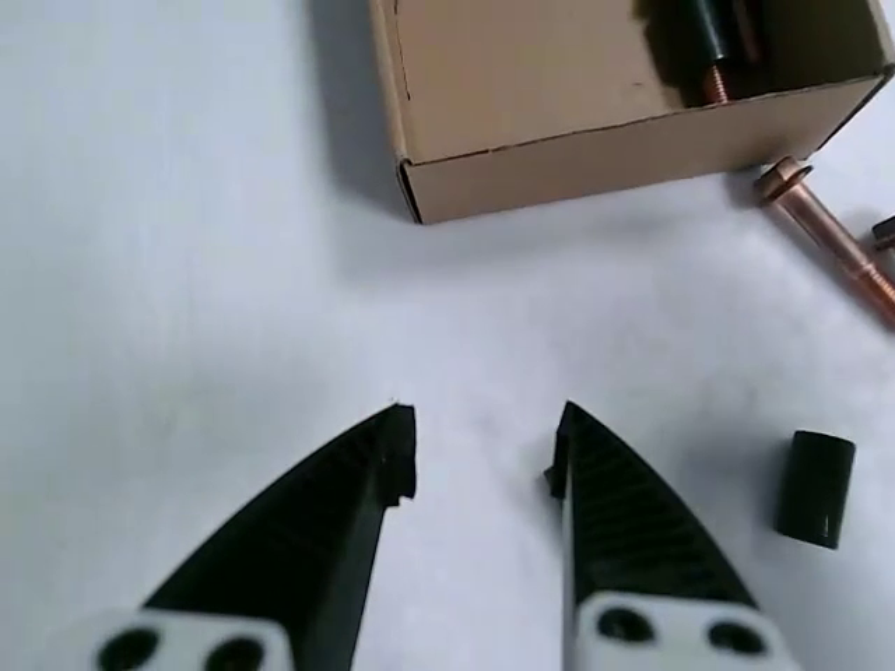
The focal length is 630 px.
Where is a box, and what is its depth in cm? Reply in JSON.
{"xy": [588, 155], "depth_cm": 20.6}
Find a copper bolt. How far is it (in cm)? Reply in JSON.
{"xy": [825, 238], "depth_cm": 22.0}
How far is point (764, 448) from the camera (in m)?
0.215
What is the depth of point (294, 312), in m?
0.240
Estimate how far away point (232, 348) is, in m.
0.239
